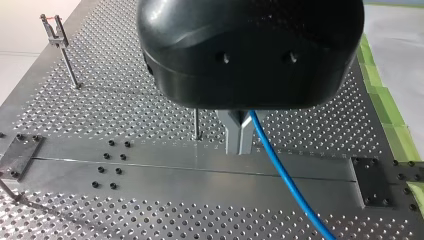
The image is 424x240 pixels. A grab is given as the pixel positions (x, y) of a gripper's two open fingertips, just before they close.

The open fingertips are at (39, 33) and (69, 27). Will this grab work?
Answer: Yes

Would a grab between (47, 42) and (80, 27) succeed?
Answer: No

